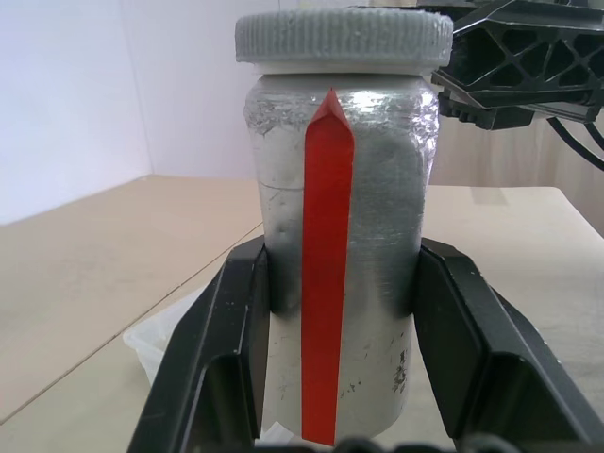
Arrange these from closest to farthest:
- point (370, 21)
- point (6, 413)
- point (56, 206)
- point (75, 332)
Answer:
point (370, 21) < point (6, 413) < point (75, 332) < point (56, 206)

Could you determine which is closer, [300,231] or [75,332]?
[300,231]

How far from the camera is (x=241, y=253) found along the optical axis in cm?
8.5

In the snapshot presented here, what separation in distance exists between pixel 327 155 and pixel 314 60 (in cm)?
1.7

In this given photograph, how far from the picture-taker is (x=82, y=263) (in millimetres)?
417

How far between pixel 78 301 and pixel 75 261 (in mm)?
106

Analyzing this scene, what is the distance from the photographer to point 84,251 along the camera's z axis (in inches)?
17.72

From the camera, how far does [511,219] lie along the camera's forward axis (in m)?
0.475

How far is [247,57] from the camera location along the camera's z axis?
7.1cm

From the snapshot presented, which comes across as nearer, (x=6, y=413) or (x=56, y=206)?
(x=6, y=413)

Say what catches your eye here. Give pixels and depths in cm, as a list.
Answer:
- grey lid (343,36): 6.4 cm

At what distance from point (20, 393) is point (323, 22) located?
0.286 metres

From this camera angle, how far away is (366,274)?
0.078 metres

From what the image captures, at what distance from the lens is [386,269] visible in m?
0.079

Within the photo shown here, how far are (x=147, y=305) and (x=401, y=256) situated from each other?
299 millimetres

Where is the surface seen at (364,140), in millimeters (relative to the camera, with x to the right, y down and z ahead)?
(12, -16, 69)

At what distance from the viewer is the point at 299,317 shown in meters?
0.084

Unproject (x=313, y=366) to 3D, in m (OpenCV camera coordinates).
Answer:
(0.003, 0.033, 0.087)
